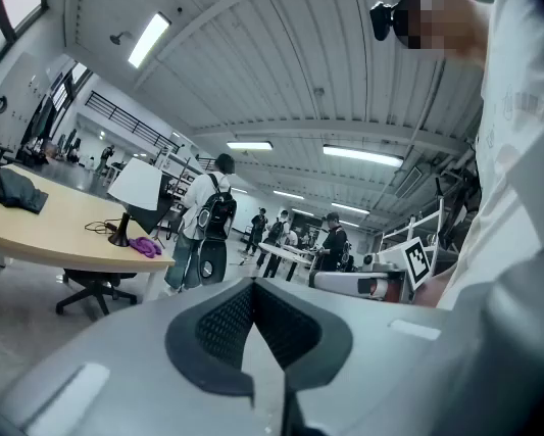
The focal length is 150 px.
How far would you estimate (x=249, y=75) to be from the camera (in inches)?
61.56

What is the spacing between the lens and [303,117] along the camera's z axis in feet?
7.177

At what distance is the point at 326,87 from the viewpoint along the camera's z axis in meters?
1.497

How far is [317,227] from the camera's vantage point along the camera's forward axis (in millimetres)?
4854

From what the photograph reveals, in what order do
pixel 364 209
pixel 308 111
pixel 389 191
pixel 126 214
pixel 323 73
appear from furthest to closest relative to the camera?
pixel 364 209 → pixel 389 191 → pixel 308 111 → pixel 323 73 → pixel 126 214

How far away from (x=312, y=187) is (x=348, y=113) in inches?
112.34

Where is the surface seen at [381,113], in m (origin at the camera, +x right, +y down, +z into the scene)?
(1.487, -1.311, 1.579)

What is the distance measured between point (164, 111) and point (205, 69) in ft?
6.594

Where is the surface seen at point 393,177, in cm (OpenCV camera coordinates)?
(254.3, -77.7, 276.7)

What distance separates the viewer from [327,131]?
82.16 inches

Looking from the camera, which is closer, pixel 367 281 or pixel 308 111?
pixel 367 281

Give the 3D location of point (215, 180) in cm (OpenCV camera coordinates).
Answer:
(-50.6, -34.0, 130.8)

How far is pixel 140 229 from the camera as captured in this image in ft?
2.434

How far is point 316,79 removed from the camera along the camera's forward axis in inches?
55.67

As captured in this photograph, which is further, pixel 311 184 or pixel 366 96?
pixel 311 184

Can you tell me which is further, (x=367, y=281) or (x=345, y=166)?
(x=345, y=166)

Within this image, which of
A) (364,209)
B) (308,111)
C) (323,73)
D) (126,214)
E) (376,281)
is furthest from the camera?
(364,209)

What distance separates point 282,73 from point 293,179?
122.96 inches

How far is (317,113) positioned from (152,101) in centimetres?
360.2

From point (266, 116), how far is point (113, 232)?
108.60 inches

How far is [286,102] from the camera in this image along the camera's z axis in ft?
6.416

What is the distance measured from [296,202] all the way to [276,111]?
10.191 feet

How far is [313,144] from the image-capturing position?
278.7cm
